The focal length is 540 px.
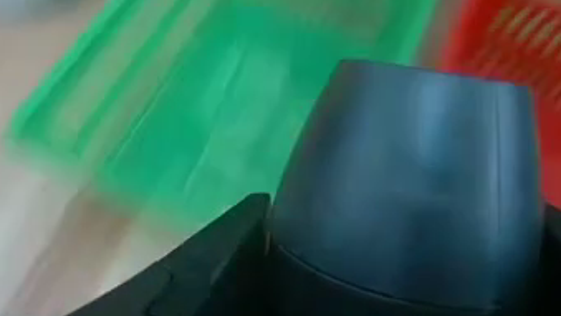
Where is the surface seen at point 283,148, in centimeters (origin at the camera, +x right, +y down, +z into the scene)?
(0.2, -0.5, 24.8)

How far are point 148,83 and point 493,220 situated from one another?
19.8cm

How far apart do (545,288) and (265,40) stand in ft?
0.702

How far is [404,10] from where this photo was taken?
23.8 cm

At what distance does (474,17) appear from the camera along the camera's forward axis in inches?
9.30

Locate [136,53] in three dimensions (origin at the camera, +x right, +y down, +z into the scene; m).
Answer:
(-0.058, -0.043, 0.226)

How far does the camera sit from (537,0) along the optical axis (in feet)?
0.733

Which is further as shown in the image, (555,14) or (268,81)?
(268,81)

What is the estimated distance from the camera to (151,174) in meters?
0.237

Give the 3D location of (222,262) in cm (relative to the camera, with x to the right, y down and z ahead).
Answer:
(-0.8, 1.4, 7.6)

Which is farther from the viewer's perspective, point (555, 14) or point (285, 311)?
point (555, 14)

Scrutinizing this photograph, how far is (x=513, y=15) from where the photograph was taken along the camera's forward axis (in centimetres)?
23.3

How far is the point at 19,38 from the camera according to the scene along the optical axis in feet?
0.875

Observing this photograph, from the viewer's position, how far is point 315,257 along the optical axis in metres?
0.072

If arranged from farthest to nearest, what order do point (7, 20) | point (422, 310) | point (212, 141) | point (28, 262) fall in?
point (7, 20), point (212, 141), point (28, 262), point (422, 310)

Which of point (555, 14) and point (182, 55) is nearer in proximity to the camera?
point (555, 14)

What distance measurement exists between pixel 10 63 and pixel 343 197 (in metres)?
0.236

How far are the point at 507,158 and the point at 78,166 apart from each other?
0.472 ft

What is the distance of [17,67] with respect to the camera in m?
0.259

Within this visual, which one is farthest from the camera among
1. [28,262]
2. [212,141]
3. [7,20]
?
[7,20]

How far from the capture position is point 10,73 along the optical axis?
0.258m

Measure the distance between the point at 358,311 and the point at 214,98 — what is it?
0.197 meters

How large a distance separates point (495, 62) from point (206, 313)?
230 mm
